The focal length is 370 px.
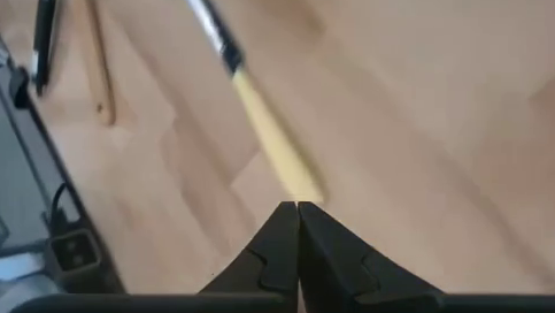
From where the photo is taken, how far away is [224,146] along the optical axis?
0.957 ft

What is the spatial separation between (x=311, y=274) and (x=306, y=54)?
184mm

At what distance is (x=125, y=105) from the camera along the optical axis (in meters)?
0.359

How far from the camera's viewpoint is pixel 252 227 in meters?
0.286

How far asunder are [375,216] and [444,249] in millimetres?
41

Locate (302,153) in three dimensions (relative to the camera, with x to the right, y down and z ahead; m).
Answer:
(0.017, -0.002, 0.254)

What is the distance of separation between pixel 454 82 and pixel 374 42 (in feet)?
0.165

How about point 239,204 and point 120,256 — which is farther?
point 120,256

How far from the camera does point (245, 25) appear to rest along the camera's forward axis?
0.268m

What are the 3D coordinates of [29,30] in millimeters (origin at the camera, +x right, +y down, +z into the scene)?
(-315, -160, 458)

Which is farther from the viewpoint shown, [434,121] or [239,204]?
[239,204]

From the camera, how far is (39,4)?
0.402 meters

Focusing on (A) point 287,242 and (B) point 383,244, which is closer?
(A) point 287,242

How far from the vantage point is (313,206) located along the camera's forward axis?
104 mm

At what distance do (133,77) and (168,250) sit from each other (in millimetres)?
166

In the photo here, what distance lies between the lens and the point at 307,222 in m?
0.090

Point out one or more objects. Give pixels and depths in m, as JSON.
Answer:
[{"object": "knife", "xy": [245, 99], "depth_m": 0.273}]

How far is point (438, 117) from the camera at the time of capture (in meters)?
0.203
